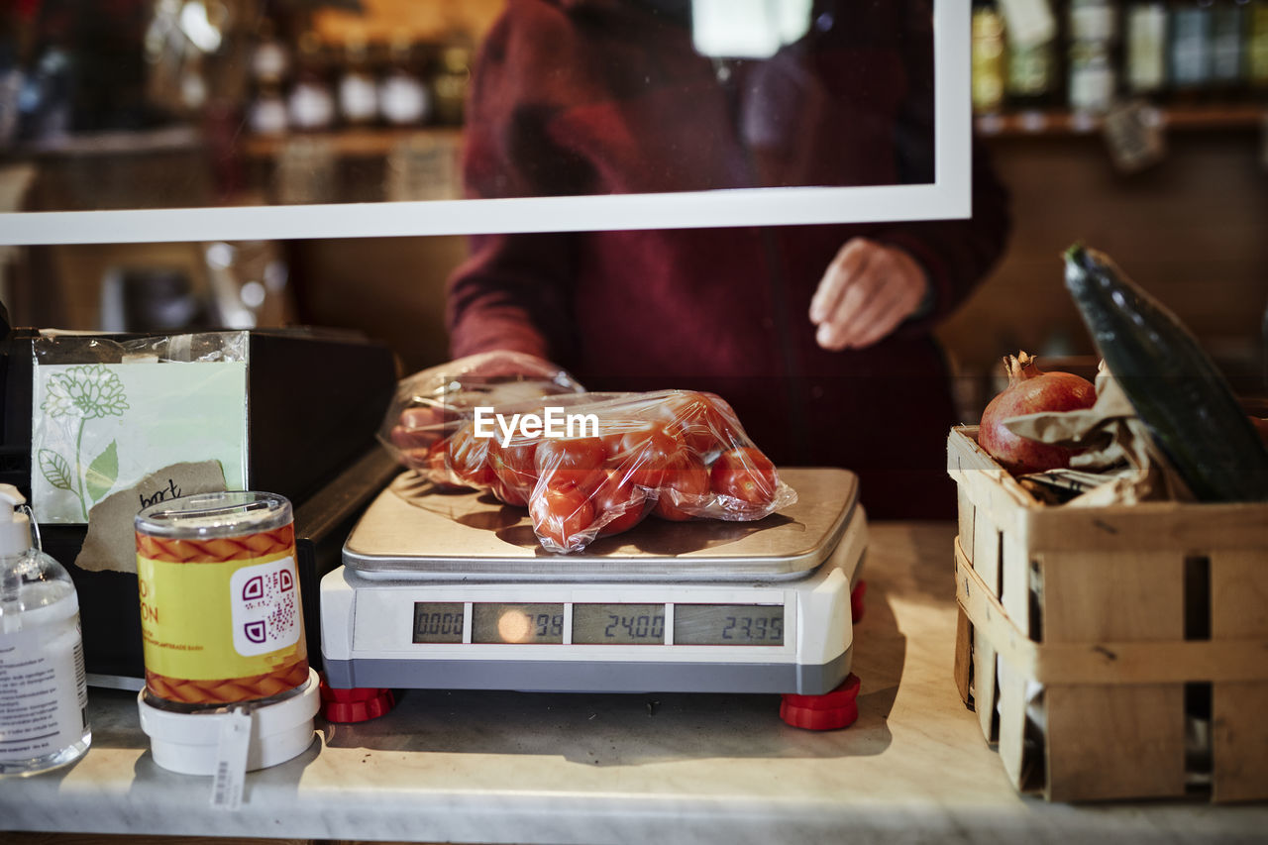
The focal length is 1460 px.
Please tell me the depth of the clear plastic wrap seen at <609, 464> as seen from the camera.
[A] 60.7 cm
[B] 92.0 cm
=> B
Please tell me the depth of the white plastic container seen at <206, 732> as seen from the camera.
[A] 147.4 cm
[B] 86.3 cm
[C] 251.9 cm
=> B
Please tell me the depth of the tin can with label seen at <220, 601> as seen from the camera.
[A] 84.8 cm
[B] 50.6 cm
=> A
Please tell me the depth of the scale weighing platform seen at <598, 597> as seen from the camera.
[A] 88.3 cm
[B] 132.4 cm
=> A
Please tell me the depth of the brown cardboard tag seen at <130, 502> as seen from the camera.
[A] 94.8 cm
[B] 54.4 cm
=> A
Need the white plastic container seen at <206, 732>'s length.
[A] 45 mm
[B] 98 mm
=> B
